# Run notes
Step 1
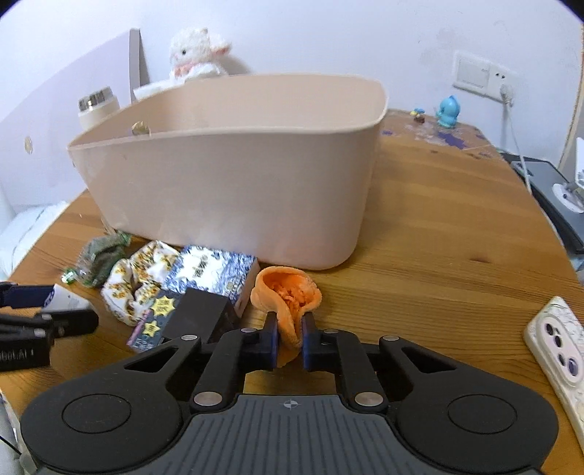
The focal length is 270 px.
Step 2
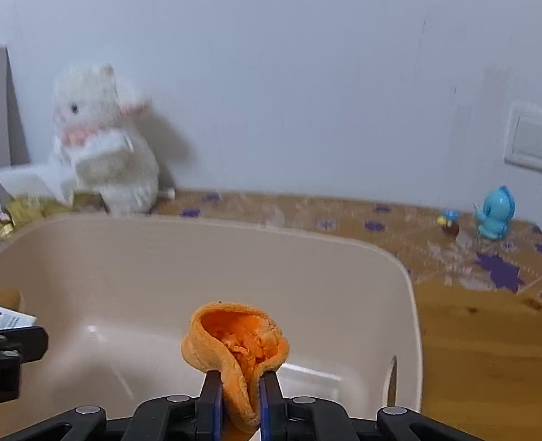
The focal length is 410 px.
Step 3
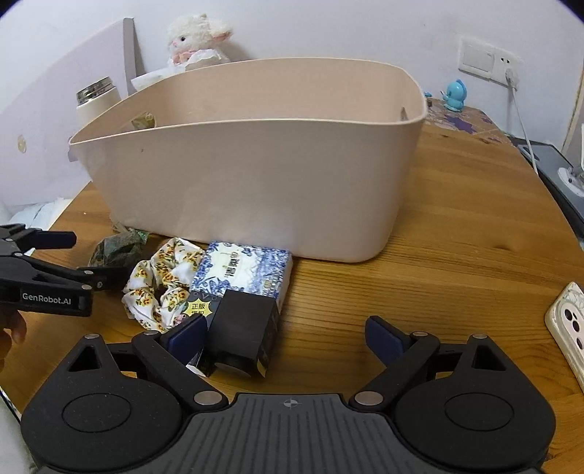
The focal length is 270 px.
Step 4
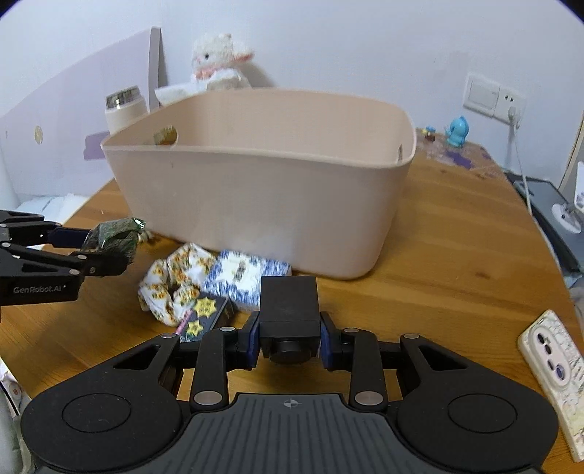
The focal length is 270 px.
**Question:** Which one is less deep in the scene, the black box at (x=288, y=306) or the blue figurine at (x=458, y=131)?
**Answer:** the black box

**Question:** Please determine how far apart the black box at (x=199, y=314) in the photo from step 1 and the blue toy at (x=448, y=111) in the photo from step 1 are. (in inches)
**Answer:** 22.9 in

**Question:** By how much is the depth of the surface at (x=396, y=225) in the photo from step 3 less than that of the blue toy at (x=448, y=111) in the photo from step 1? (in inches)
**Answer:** 8.2 in

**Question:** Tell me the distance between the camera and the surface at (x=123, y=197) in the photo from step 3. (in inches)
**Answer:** 7.8 in

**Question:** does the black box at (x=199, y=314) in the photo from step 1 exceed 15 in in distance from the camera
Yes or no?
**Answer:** no

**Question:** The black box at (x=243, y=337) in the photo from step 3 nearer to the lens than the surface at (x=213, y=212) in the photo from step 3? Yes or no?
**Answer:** yes

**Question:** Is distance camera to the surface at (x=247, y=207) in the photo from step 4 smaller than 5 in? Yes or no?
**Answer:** no

